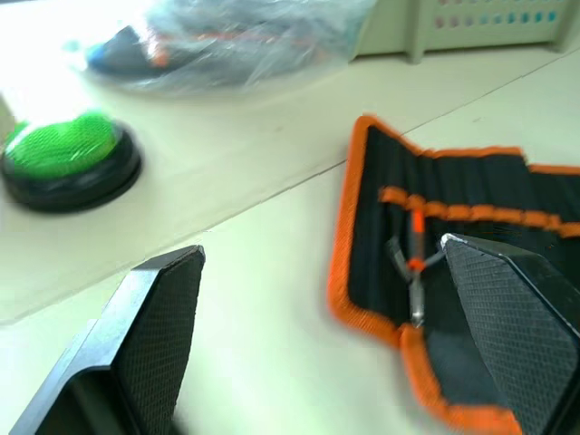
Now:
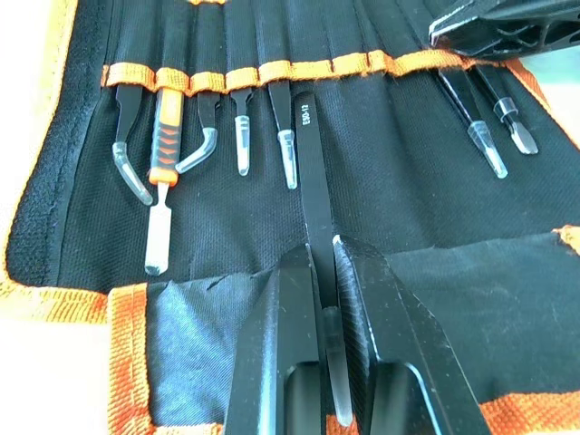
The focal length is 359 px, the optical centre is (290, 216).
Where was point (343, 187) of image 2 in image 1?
hidden
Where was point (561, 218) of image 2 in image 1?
out of view
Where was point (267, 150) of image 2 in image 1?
hidden
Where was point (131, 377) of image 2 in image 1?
[423, 378]
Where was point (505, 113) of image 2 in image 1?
out of view
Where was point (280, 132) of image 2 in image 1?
hidden
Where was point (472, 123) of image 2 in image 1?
out of view
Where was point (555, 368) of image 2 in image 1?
out of view
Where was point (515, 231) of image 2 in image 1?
out of view
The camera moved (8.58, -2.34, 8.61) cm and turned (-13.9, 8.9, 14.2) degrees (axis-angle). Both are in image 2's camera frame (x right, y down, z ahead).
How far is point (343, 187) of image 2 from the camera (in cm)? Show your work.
In image 1: hidden, so can't triangulate
Depth ≈ 12.8 cm
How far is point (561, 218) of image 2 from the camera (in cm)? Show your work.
In image 1: out of view, so can't triangulate
Depth ≈ 12.4 cm
